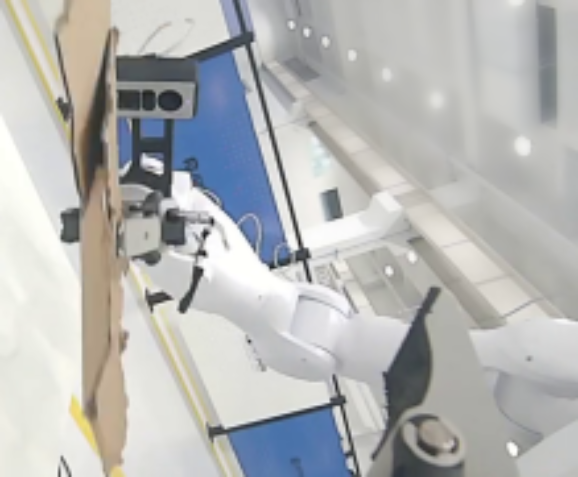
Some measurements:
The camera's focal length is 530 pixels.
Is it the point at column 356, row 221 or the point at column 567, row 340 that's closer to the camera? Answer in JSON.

{"result": "point at column 567, row 340"}

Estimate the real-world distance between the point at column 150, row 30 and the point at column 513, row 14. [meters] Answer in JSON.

{"result_m": 3.36}

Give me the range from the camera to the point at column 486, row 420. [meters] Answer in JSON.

{"result_m": 0.10}

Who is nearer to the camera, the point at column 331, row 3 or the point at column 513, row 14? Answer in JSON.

{"result": "point at column 513, row 14"}

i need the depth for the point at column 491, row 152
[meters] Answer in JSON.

{"result_m": 5.72}

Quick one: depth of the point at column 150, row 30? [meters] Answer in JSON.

{"result_m": 2.84}

